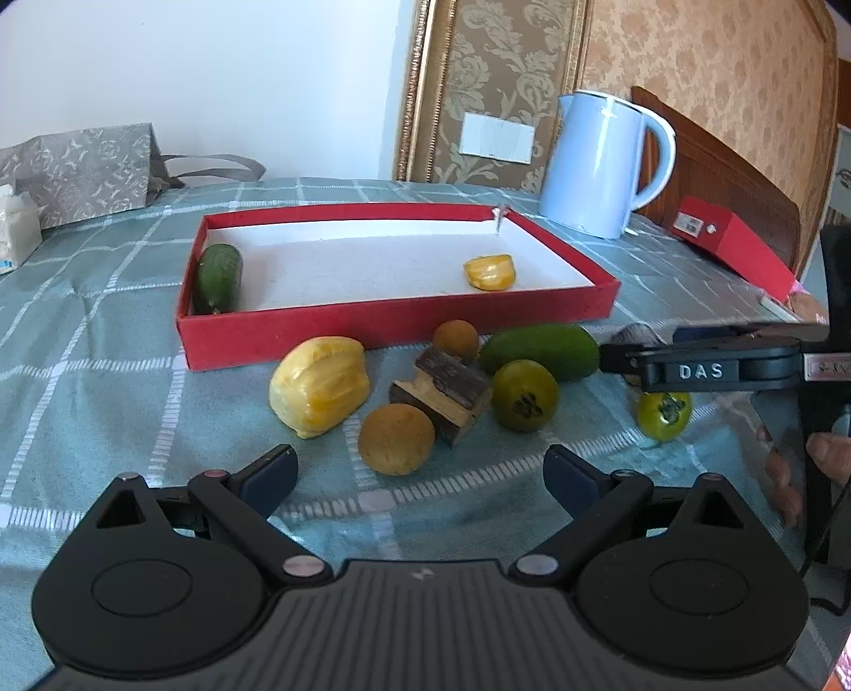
Query: Check whether the width of the round tan-yellow fruit at <397, 435> is under 6 cm. (yes/no)
Result: Yes
Query: Depth to the dark green fruit at <217, 279>, please. Report lengths in centimetres.
Result: 21.7 cm
